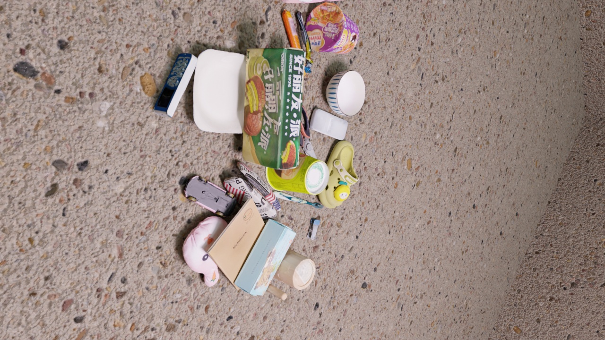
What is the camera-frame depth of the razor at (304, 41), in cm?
101.2
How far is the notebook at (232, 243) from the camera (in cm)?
97.1
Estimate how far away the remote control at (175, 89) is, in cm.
80.4
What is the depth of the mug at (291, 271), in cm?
106.2
